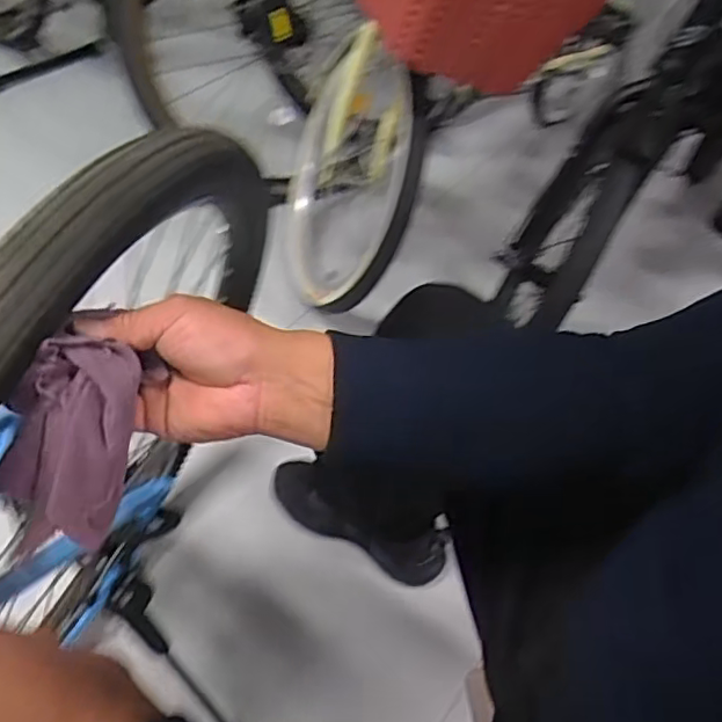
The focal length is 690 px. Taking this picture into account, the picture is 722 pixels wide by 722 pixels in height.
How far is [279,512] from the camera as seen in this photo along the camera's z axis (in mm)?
1005

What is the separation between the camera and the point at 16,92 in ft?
5.73

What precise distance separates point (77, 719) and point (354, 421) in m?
0.21

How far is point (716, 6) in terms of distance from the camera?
0.90m

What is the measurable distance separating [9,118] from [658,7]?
5.187 feet

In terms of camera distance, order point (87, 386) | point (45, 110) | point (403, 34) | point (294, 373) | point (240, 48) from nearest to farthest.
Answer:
1. point (87, 386)
2. point (294, 373)
3. point (403, 34)
4. point (240, 48)
5. point (45, 110)

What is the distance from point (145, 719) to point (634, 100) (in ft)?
3.08

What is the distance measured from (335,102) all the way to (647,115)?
2.019 feet

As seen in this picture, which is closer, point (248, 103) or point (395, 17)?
point (395, 17)

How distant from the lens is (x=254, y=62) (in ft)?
4.64

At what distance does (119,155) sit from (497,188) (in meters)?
1.30

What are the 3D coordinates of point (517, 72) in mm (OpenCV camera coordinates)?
(222, -412, 1014)

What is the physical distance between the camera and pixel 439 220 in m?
1.50

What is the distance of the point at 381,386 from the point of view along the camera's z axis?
430 mm

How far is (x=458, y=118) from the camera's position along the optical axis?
5.785ft

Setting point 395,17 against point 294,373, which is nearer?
point 294,373

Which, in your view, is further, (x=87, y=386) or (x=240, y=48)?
(x=240, y=48)

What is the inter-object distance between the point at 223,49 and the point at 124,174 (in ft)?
3.55

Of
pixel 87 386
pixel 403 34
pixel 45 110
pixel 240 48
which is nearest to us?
pixel 87 386

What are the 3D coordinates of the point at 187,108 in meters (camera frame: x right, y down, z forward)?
(-0.365, -0.528, 1.447)

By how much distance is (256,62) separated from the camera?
4.640 feet

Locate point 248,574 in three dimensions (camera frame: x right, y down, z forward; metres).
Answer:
(-0.160, 0.303, 0.961)

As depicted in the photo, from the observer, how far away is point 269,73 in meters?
1.45
